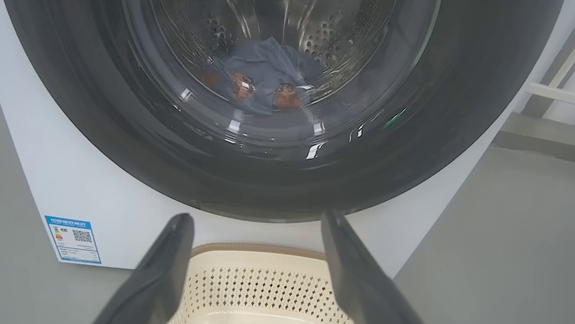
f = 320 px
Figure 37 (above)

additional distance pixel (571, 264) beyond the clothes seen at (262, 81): 34.5 cm.
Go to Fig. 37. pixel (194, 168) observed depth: 35.0 cm.
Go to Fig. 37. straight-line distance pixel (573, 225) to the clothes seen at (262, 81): 100.8 cm.
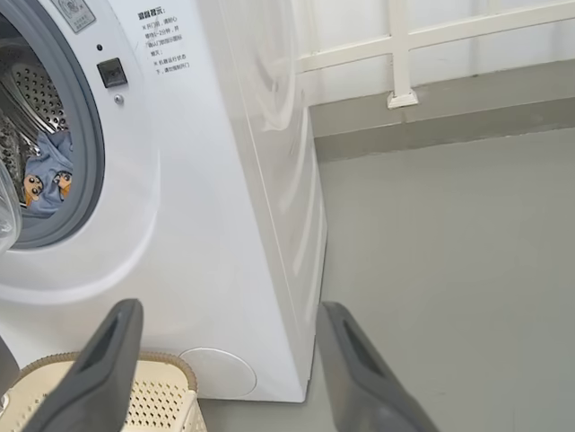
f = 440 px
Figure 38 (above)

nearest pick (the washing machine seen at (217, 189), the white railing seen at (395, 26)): The washing machine.
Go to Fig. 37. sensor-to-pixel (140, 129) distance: 31.9 cm.
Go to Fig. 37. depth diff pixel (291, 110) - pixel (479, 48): 13.8 cm.
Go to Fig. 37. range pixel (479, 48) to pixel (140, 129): 32.7 cm.
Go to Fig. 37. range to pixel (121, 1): 28.3 cm.
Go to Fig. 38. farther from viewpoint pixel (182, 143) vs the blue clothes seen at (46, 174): The blue clothes seen at (46, 174).
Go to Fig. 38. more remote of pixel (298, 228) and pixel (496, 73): Pixel (496, 73).
